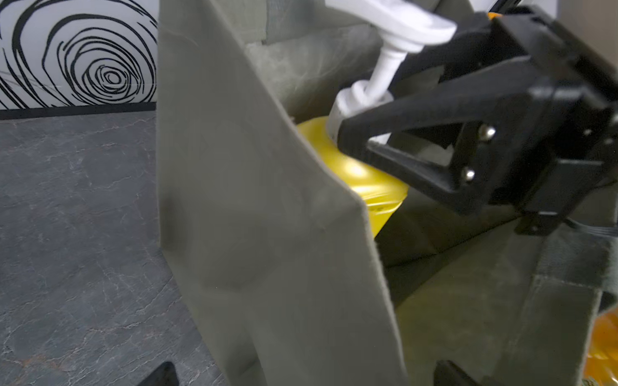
1. What is the distance between the camera and the spot at pixel <93, 130> in inches?
roughly 15.2 inches
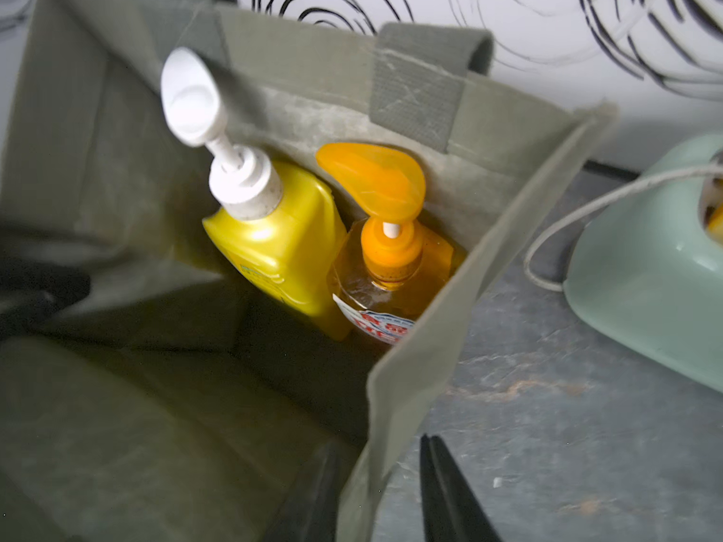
2. What is the distance between the camera and the spot at pixel <34, 277> in inches?
roughly 5.7 inches
